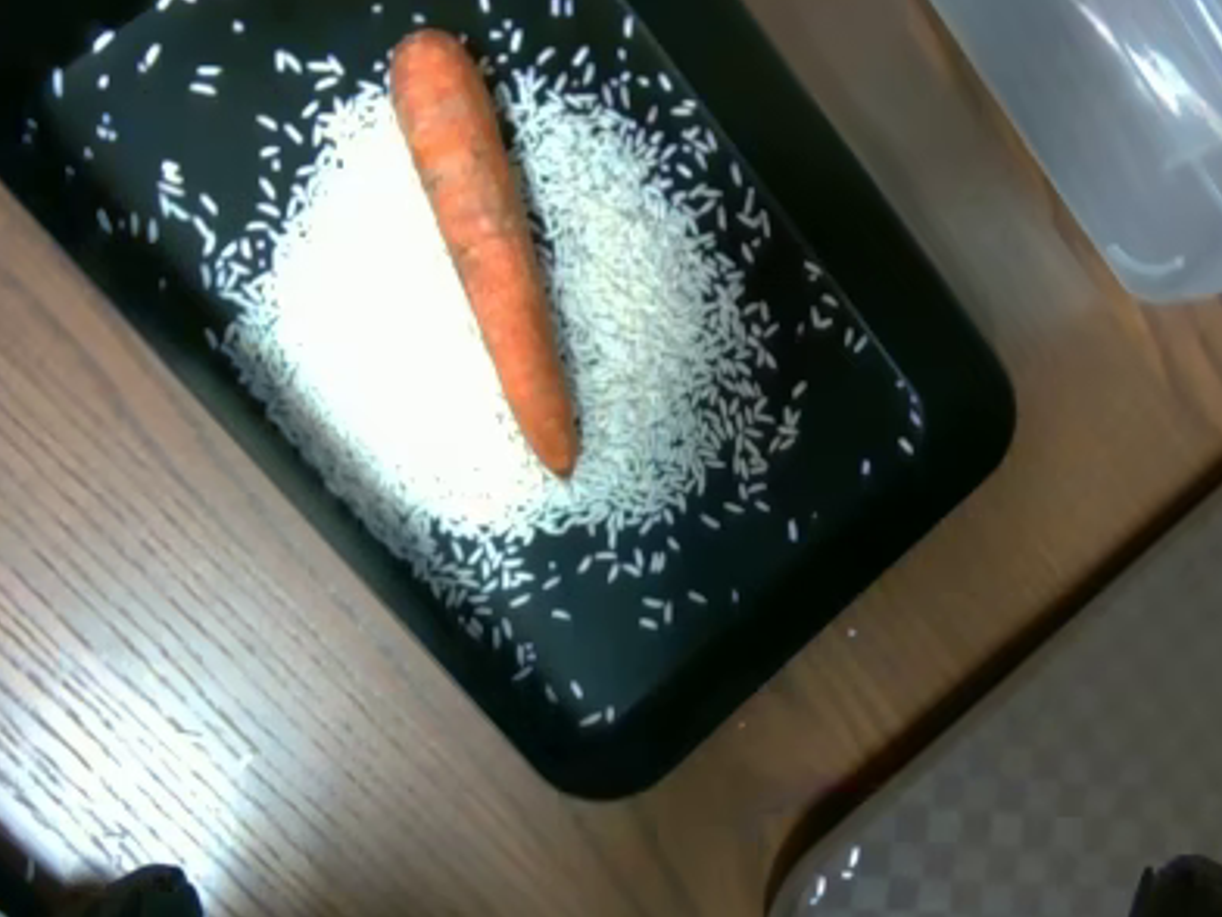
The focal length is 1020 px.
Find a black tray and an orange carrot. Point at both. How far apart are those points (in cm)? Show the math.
Black tray: pixel (918, 388), depth ≈ 34.2 cm
Orange carrot: pixel (447, 116), depth ≈ 28.0 cm
Offset in the image plane ≈ 16.0 cm
Depth offset = 34.2 − 28.0 = 6.2 cm
Distance = √(offset in the image plane² + depth offset²) = √(16.0² + 6.2²) = 17.2 cm
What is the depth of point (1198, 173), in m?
0.297
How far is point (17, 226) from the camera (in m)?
0.279
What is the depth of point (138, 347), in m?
0.289
